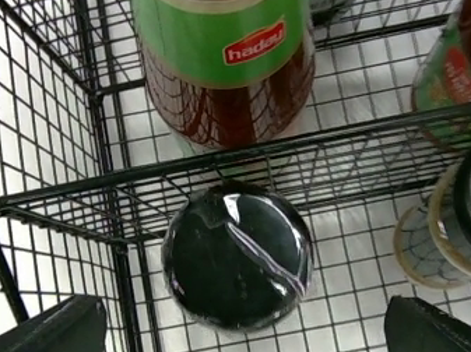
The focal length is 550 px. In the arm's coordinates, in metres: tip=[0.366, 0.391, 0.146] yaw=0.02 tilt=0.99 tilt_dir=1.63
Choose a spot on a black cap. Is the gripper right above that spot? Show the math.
Black cap: at (236, 246)
Going straight down, the gripper lands at: (242, 308)
Error right in the image ~ -0.001 m
Error up in the image ~ 0.017 m
Image right, in the arm's axes = (cos(yaw), sin(yaw)) = (cos(0.02), sin(0.02)) = (1.000, 0.020)
Image up, in the arm's axes = (-sin(yaw), cos(yaw)) = (-0.020, 1.000)
Move = error right * image right + error up * image up = -0.001 * (1.000, 0.020) + 0.017 * (-0.020, 1.000) = (-0.001, 0.017) m
New position = tip + move = (0.366, 0.391) + (-0.001, 0.017) = (0.365, 0.408) m
Distance to move = sqrt((-0.001)**2 + 0.017**2) = 0.017 m
Lined up (within 0.02 m)? 0.017 < 0.02, so yes
